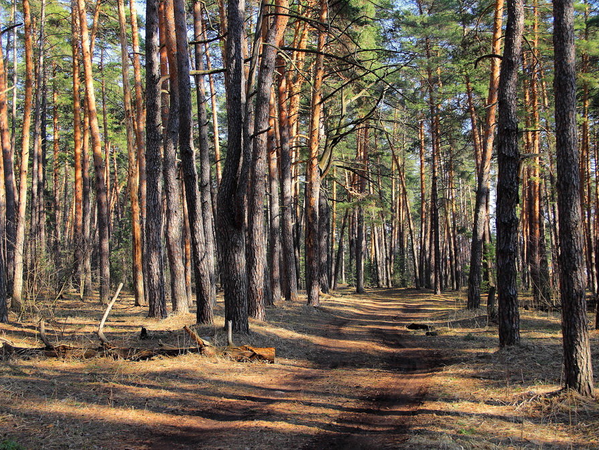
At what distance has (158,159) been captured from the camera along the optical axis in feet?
39.1

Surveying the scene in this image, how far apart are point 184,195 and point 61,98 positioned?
830 cm

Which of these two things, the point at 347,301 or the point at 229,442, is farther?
the point at 347,301

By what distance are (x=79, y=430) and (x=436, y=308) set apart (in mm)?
16792

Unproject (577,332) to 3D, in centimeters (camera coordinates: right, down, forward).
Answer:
(359, 139, 569)

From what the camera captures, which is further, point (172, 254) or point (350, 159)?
point (350, 159)

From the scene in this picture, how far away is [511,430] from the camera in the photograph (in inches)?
191

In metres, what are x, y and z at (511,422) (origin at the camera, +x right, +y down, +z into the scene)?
(2.45, 2.28, 5.11)

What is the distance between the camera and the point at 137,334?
10002mm

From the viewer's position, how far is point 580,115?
20.5 meters

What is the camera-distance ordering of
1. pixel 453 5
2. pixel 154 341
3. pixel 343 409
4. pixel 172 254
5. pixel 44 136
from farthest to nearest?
1. pixel 44 136
2. pixel 453 5
3. pixel 172 254
4. pixel 154 341
5. pixel 343 409

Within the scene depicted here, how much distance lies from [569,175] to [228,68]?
6842 millimetres

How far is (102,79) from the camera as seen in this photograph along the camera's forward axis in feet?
76.1

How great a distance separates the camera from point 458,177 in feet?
117

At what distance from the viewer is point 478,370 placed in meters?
7.49

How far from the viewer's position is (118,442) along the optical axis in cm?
458

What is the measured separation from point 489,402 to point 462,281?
120 feet

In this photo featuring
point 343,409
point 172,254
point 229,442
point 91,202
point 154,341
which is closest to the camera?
point 229,442

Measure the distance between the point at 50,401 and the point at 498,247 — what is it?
26.2ft

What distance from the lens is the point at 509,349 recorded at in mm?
8472

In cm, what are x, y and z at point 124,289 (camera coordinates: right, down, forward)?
(-1098, 407, 2794)

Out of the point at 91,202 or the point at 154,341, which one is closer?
the point at 154,341

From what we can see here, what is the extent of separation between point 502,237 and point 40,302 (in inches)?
371
